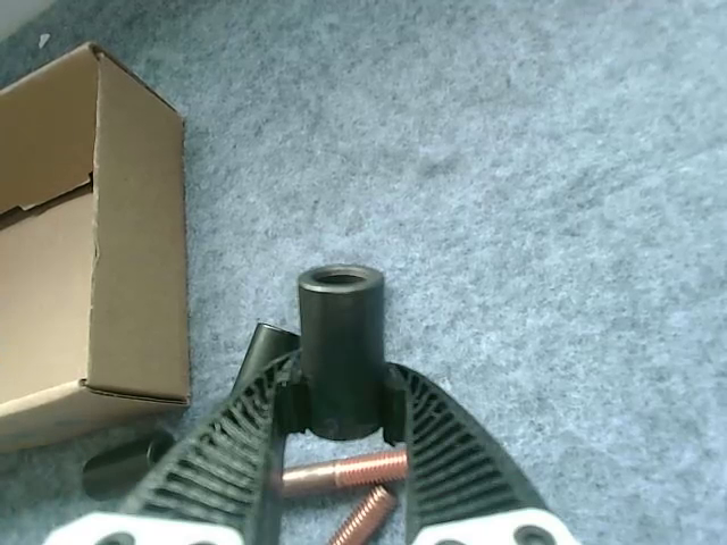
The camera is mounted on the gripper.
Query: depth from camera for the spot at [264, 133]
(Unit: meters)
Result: 0.242 meters
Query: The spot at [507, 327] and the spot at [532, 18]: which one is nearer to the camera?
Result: the spot at [507, 327]
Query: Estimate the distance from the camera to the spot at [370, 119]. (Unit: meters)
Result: 0.220 meters
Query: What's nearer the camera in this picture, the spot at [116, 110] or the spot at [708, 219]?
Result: the spot at [708, 219]
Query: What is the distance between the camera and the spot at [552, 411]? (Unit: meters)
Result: 0.159 meters
